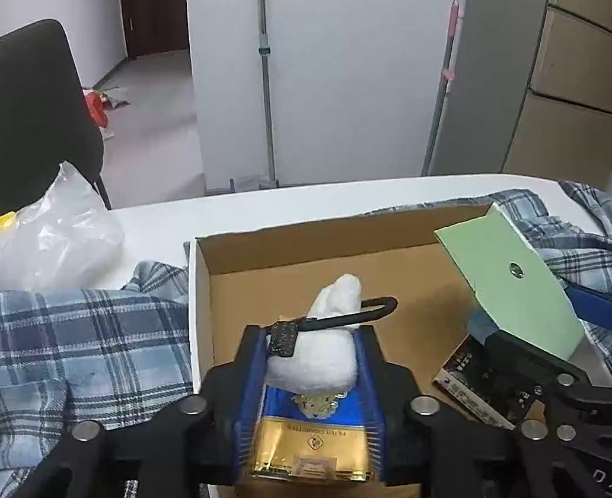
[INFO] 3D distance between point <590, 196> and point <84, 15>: 11.0 feet
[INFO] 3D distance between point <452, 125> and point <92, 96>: 6.7 feet
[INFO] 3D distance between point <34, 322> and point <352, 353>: 0.6 feet
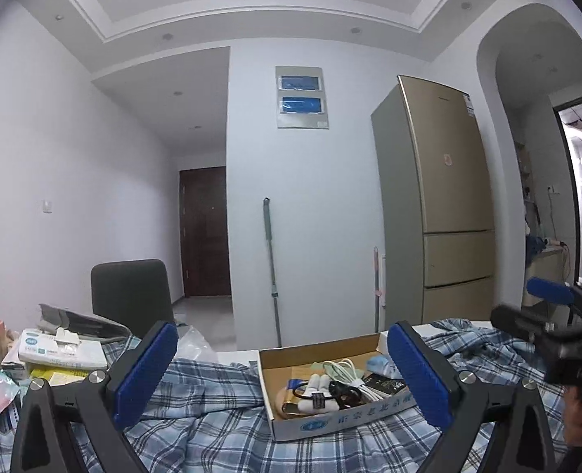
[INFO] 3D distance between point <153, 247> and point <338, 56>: 9.7 feet
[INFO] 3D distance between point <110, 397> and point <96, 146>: 8.0 feet
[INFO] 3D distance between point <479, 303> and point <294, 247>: 3.7 feet
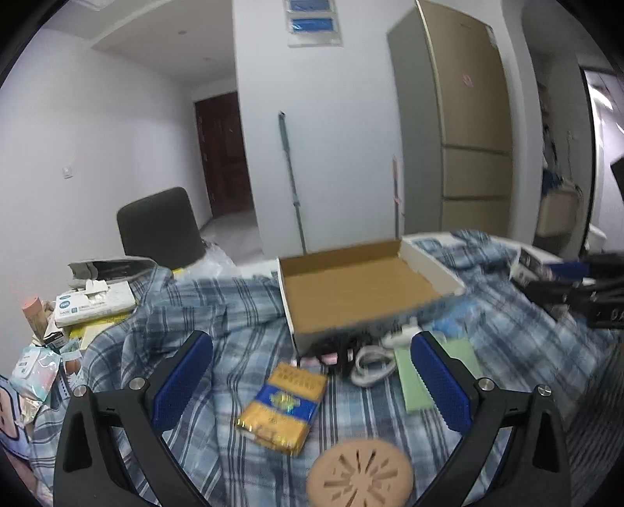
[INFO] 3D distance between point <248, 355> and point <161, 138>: 10.0 feet
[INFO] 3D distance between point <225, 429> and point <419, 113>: 4.5 feet
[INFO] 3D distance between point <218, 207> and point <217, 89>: 7.0 feet
